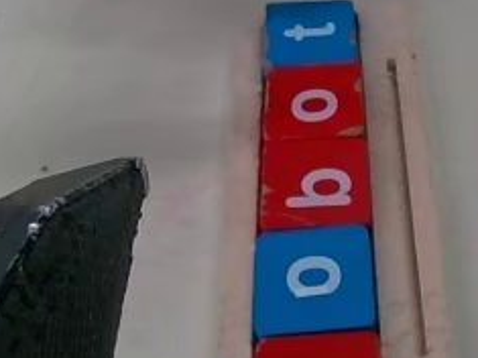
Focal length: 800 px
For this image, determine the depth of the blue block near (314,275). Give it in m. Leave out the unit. 0.208
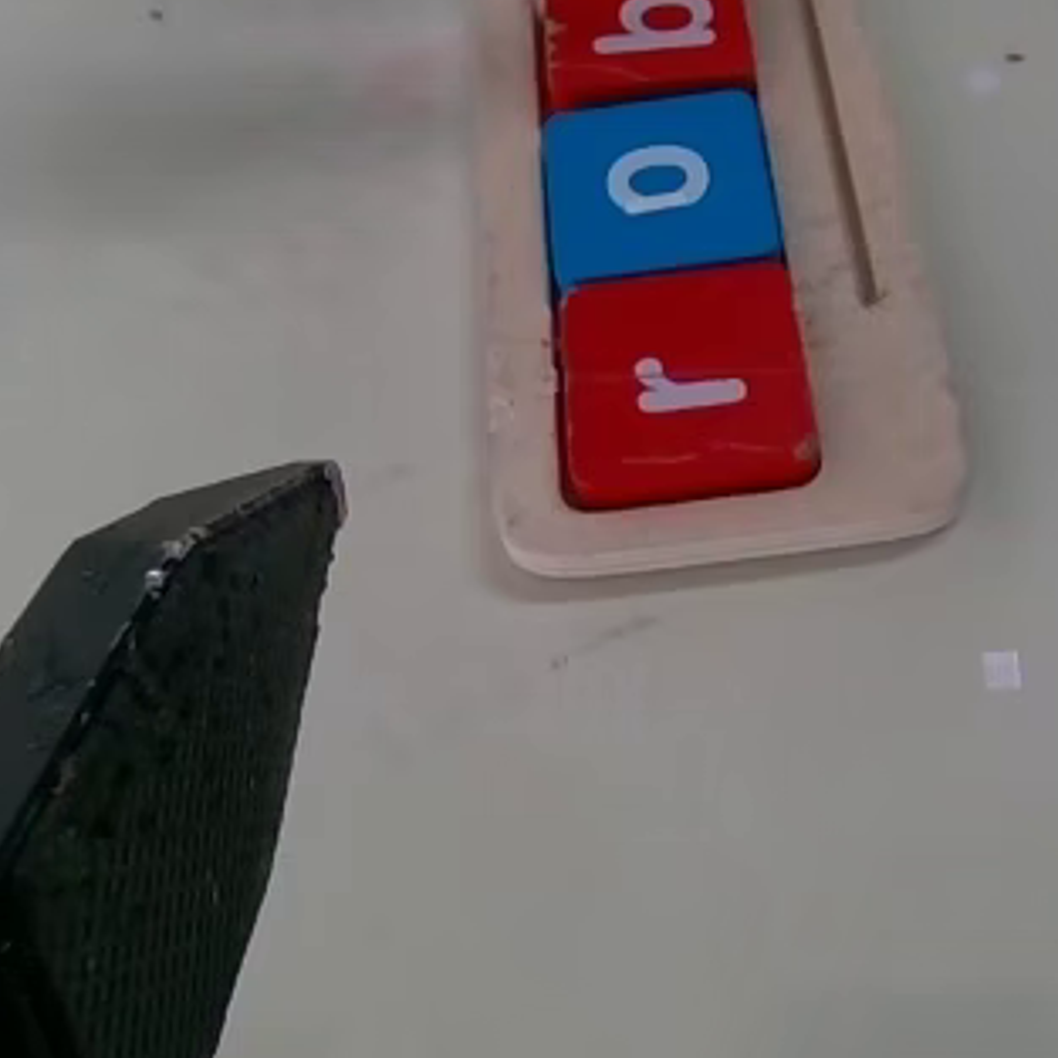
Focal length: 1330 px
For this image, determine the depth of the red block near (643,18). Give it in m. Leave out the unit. 0.198
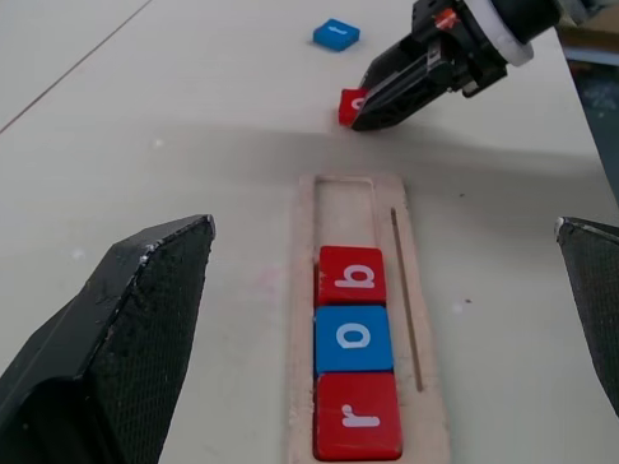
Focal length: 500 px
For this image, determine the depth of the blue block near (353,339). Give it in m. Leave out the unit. 0.206
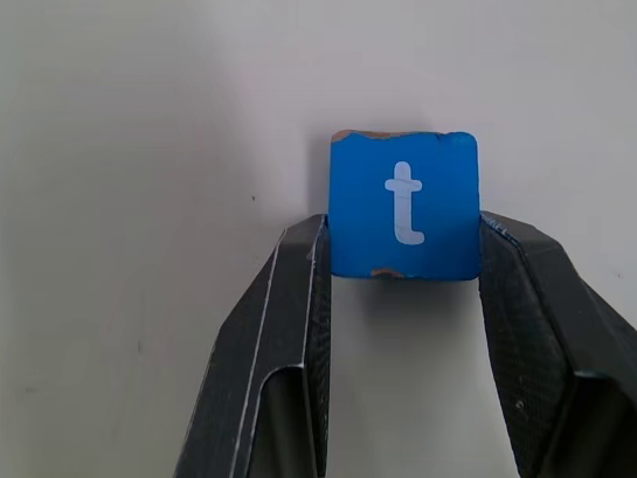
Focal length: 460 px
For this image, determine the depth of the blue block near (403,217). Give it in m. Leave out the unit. 0.095
